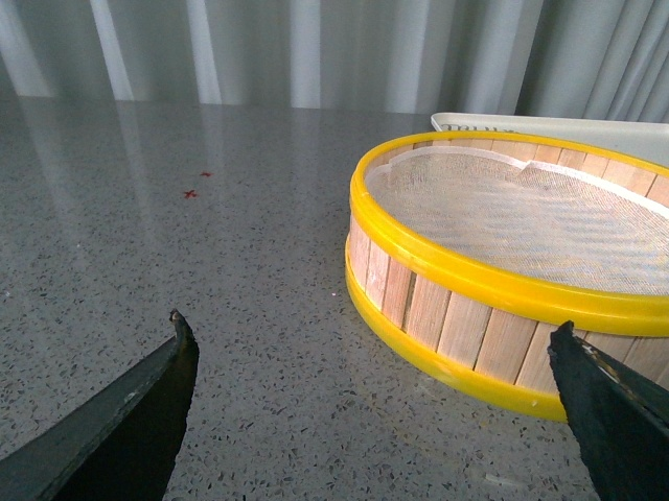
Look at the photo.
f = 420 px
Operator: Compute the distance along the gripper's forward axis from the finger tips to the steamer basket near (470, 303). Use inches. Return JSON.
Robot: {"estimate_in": 2.5}
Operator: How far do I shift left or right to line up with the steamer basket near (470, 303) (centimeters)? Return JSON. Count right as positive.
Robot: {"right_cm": 4.8}
